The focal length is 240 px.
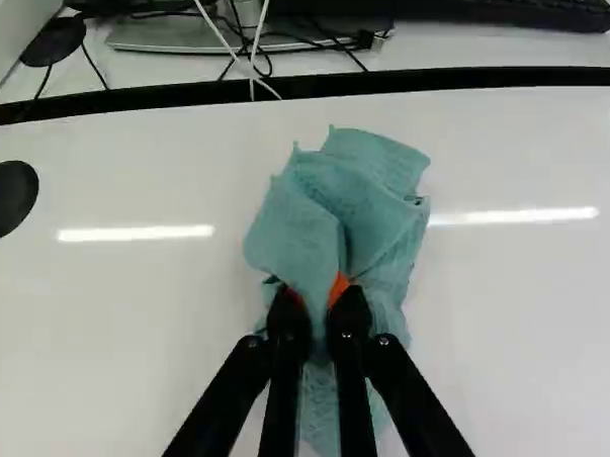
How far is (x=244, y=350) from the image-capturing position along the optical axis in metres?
0.118

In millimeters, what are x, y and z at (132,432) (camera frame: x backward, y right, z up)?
(-175, -129, -152)

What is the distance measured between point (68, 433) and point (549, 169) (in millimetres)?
482

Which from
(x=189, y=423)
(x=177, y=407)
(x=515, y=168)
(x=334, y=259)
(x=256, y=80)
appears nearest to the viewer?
(x=189, y=423)

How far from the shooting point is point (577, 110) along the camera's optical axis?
0.833 ft

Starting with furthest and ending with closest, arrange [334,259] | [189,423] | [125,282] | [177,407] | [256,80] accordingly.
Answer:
[256,80]
[125,282]
[177,407]
[334,259]
[189,423]

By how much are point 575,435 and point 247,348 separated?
26.1 centimetres

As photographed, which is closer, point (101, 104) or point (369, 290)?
point (369, 290)

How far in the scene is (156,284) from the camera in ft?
0.699

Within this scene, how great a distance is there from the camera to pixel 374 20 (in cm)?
28.6

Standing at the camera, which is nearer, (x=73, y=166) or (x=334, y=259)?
(x=334, y=259)

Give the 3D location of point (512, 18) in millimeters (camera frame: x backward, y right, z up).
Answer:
(-280, 252, 256)

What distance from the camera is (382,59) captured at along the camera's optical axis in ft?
0.927

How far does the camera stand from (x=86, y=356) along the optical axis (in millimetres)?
192

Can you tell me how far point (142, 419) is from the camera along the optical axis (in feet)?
0.584

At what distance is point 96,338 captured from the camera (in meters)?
0.197

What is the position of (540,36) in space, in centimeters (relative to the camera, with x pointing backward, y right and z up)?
(-28.7, 29.8, 24.4)

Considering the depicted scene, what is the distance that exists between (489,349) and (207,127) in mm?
335

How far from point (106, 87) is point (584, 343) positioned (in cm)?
53.0

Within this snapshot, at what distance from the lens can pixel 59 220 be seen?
0.230 meters

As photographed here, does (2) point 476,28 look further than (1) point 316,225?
Yes

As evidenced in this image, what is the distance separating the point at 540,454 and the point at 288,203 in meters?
0.263

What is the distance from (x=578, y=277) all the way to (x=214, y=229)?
33.3cm
